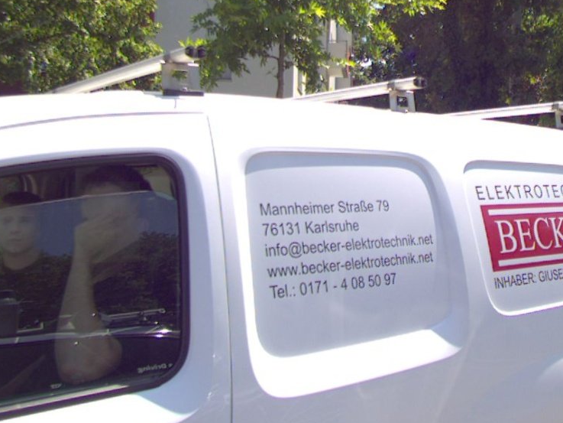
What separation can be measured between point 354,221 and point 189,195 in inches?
21.2

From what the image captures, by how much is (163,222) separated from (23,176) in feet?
1.37

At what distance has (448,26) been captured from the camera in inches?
623

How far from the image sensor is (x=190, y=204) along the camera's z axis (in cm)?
194

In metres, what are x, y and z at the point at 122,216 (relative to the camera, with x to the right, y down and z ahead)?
(-0.42, 0.01, 2.08)

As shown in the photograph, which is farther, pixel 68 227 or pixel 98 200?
pixel 98 200

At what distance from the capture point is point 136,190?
7.12ft

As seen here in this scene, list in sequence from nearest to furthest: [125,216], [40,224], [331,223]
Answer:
[40,224] < [125,216] < [331,223]

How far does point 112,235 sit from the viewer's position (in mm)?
2067

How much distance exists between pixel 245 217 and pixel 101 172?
0.42 meters

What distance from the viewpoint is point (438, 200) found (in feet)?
8.13

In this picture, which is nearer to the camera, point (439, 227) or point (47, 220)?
point (47, 220)

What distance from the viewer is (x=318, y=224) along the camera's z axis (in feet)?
7.17

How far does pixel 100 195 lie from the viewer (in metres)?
1.85

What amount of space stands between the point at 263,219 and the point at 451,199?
29.7 inches

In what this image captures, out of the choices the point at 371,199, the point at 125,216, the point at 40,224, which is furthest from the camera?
the point at 371,199

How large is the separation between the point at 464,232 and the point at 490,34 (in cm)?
1398

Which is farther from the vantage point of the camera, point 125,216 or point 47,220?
point 125,216

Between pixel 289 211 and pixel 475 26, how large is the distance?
585 inches

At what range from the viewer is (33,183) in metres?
1.78

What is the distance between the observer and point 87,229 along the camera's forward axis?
6.09 ft

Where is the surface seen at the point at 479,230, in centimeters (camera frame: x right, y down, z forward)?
(68, 6, 254)

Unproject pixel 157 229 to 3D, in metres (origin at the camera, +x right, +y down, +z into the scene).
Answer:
(-0.32, 0.04, 2.05)
